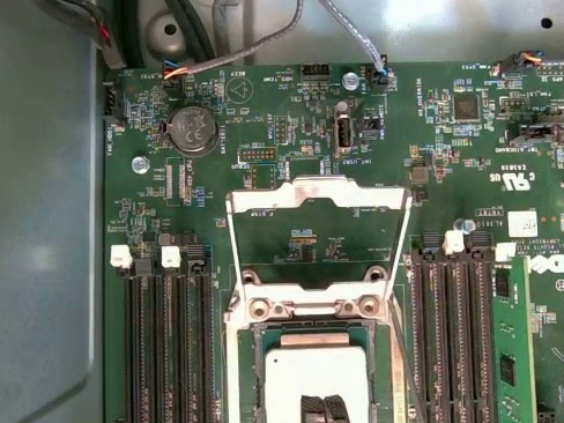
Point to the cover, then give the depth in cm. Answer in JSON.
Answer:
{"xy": [317, 193], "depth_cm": 14.8}

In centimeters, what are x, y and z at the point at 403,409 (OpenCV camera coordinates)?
(5.2, 8.4, 19.0)

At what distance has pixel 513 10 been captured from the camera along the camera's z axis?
0.725 ft

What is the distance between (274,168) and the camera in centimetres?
20.2

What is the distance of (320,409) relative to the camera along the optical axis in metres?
0.14

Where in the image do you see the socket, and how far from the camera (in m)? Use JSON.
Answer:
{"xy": [245, 401], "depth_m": 0.193}

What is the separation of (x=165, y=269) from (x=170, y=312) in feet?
0.07

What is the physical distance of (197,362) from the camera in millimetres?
194

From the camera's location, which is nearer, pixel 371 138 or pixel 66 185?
pixel 66 185

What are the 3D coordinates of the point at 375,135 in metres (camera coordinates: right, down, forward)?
(0.041, -0.033, 0.202)

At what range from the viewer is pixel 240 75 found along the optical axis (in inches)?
8.17

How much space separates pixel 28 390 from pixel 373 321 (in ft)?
0.42

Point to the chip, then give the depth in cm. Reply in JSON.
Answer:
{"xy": [295, 372], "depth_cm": 18.5}

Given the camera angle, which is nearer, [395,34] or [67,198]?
[67,198]

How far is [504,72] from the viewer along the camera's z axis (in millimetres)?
200

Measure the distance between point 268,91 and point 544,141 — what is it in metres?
0.12

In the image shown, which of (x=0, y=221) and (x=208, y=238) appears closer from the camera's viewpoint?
(x=0, y=221)

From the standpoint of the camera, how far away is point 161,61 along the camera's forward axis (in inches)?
8.83

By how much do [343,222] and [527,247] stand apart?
0.269ft

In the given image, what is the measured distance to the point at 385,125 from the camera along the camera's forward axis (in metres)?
0.20
